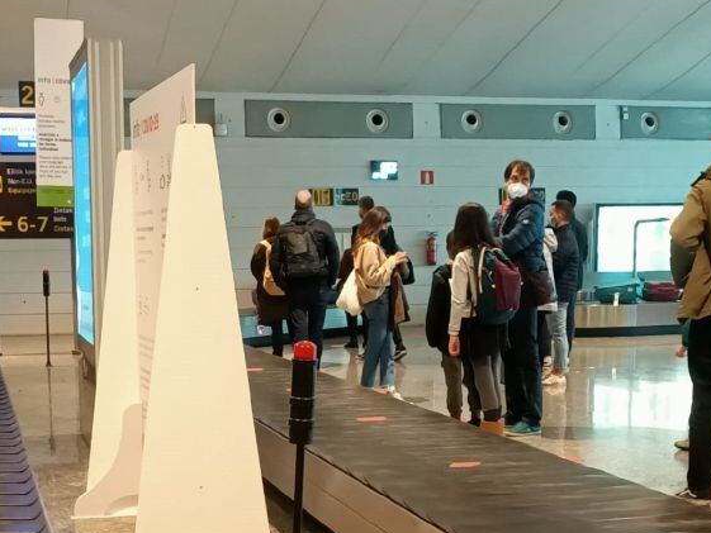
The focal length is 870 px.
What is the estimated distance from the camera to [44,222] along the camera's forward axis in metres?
9.38

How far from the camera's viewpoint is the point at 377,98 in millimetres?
14805

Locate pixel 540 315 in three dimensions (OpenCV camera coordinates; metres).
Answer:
(1.65, 0.45, 8.04)

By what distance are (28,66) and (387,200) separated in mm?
6007

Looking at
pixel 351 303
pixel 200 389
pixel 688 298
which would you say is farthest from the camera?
pixel 351 303

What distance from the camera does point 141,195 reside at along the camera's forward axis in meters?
3.78

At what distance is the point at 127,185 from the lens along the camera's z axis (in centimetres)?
403

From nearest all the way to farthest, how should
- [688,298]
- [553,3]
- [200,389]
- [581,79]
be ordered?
[200,389] → [688,298] → [553,3] → [581,79]

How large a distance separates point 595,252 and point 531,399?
10.3m

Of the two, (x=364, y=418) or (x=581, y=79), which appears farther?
(x=581, y=79)

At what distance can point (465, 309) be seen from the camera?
17.4 ft

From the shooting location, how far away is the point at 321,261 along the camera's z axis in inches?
308

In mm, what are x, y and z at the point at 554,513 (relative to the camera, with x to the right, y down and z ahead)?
(671, 841, 2999)

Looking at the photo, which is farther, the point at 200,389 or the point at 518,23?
the point at 518,23

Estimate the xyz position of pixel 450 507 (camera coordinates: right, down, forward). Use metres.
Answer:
(0.33, 0.84, 3.04)

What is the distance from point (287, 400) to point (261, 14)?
793 cm

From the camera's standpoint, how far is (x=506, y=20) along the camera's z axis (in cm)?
1268

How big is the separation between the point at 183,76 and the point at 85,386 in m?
5.60

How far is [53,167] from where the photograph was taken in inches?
300

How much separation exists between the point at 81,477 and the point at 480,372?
244 cm

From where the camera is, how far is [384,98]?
48.7 feet

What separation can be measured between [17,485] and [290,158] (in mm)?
11486

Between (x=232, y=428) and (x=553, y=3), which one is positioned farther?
(x=553, y=3)
